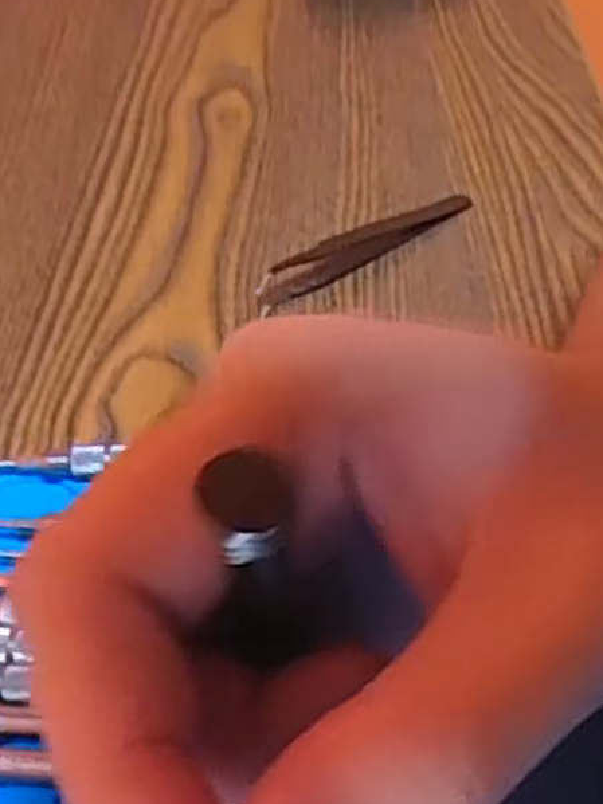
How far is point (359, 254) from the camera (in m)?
0.37
